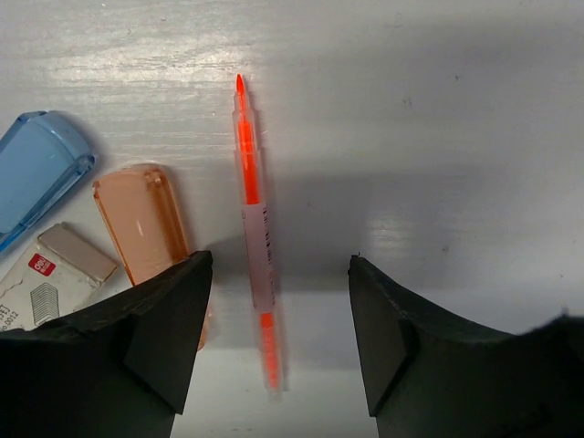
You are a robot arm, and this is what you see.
[request] Depth estimate for pixel (x=316, y=415), please. Report lengths in cm. Number only.
[reply] 18.3
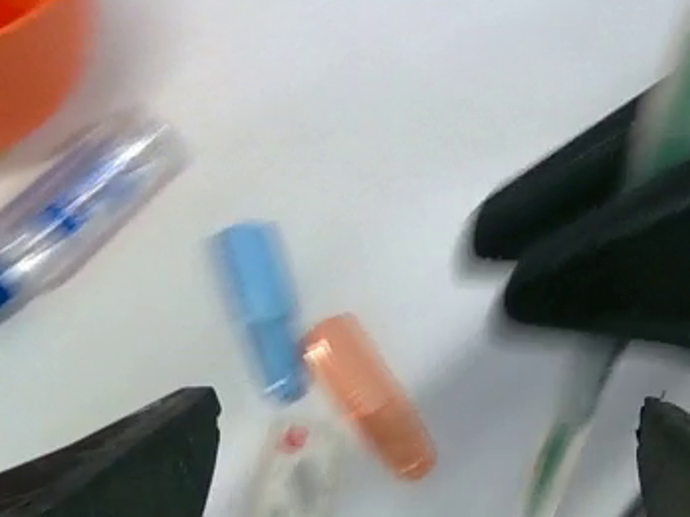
[request] Depth estimate for pixel (x=38, y=165), please. Report lengths in cm. Number only.
[reply] 37.0
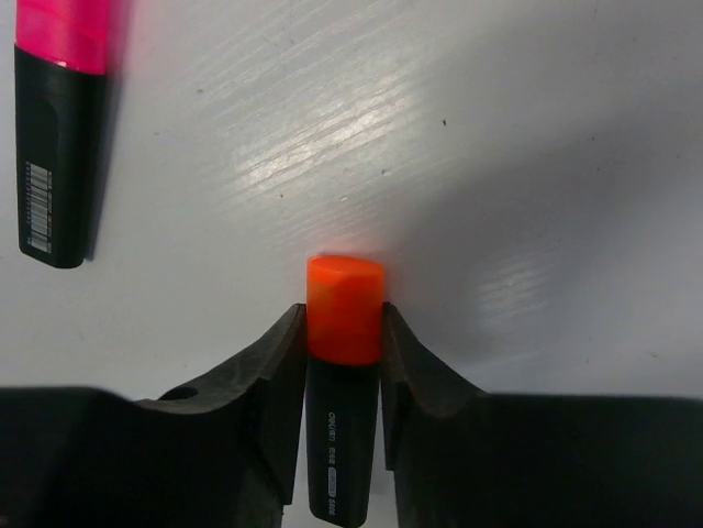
[request] Depth estimate for pixel (x=486, y=305), please. Report lengths in cm. Number only.
[reply] 14.1
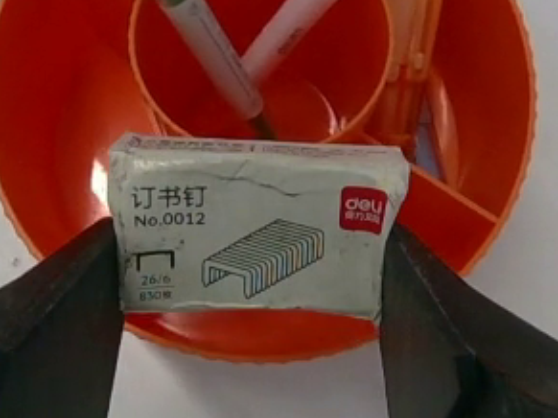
[request] Depth estimate for pixel (x=104, y=116), please. Report lengths in cm. Number only.
[reply] 26.0
